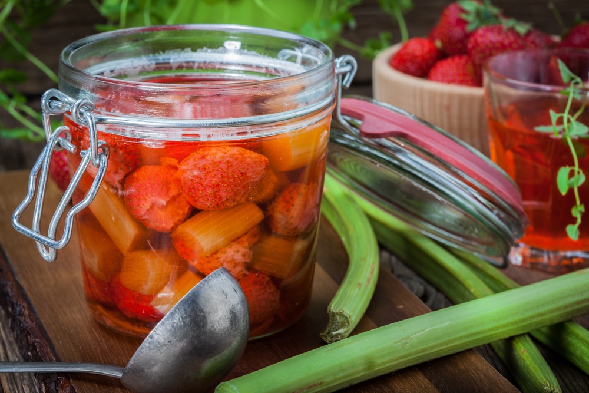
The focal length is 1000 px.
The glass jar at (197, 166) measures 11.9 cm across.
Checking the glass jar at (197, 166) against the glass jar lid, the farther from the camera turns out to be the glass jar lid.
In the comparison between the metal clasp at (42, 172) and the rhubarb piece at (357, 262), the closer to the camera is the metal clasp.
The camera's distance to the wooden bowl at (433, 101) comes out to 55.0 cm.
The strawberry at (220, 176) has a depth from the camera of 36.9 cm.
